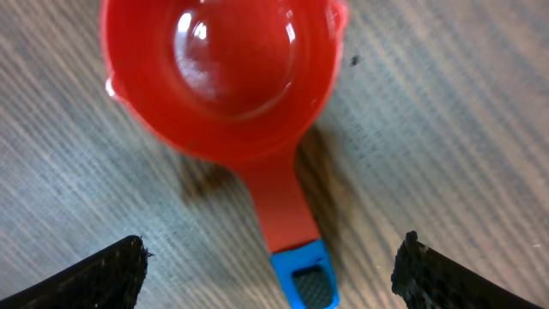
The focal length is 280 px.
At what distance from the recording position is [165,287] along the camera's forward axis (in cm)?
12.9

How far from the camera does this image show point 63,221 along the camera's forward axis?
0.387ft

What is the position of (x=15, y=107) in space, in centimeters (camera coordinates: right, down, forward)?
(-10.0, -1.8, 10.6)

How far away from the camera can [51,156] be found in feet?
0.36

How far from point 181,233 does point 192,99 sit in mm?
60

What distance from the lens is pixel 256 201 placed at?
0.10m

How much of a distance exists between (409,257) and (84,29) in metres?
0.14

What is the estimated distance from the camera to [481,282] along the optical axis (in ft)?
0.21

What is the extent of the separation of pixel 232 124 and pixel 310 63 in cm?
3.6

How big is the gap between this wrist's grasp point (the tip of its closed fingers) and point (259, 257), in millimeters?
35

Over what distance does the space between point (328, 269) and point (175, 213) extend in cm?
6.8

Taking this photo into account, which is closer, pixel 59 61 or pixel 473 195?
pixel 59 61

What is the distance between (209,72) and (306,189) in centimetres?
6.1

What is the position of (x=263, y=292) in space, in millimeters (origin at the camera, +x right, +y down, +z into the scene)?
(-6, 65, 132)

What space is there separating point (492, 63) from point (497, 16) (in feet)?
0.06

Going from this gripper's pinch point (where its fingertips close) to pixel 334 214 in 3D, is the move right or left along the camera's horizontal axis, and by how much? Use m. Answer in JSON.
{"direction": "right", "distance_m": 0.027}

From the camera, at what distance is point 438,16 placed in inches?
4.12

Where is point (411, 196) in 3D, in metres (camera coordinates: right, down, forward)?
(0.060, 0.018, 0.123)

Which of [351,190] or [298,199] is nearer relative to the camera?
[298,199]

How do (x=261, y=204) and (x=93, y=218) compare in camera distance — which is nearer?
(x=261, y=204)

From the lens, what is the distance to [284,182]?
9.3cm

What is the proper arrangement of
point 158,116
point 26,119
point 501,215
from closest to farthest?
point 158,116
point 26,119
point 501,215

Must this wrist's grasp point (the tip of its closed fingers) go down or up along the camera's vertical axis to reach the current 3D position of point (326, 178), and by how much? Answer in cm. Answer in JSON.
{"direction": "up", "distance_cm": 2.4}

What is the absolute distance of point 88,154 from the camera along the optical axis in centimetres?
11.1

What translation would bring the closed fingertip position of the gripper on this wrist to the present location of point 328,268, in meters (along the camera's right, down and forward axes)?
(0.022, 0.011, 0.016)

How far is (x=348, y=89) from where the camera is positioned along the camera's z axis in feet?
0.36

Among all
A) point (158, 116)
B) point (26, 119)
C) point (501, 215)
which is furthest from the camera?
point (501, 215)
